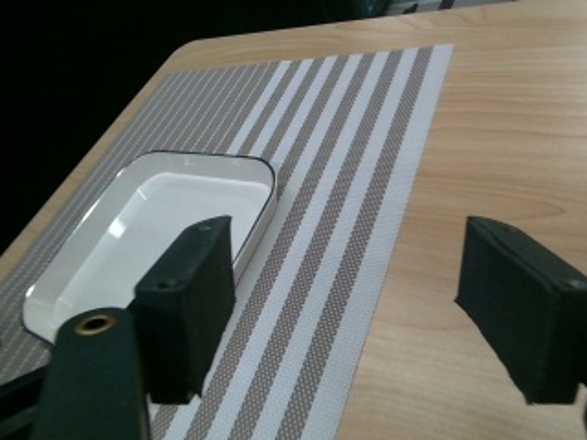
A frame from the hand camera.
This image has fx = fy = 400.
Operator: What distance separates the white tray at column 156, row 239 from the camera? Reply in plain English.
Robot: It's 28.4 centimeters away.
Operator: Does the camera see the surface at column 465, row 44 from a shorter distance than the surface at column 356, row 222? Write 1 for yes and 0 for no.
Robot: 0
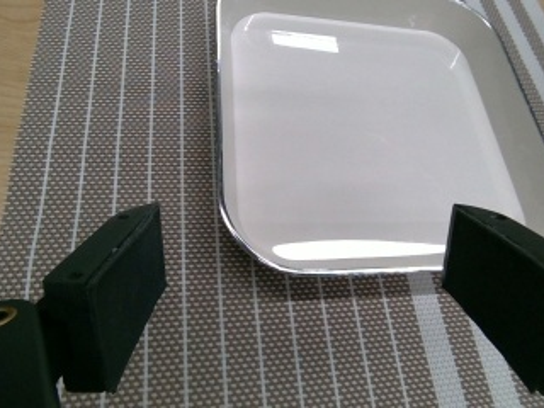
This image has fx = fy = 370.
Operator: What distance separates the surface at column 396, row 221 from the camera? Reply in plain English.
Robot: It's 16.0 centimeters away.
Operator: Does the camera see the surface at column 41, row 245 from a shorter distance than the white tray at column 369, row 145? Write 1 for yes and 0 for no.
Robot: 1
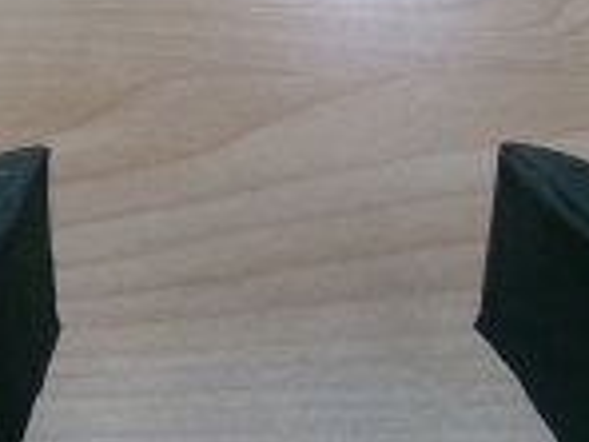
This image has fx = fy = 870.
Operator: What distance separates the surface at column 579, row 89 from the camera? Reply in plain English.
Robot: It's 18.9 centimeters away.
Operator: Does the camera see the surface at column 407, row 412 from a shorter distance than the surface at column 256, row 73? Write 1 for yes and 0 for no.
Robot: 1
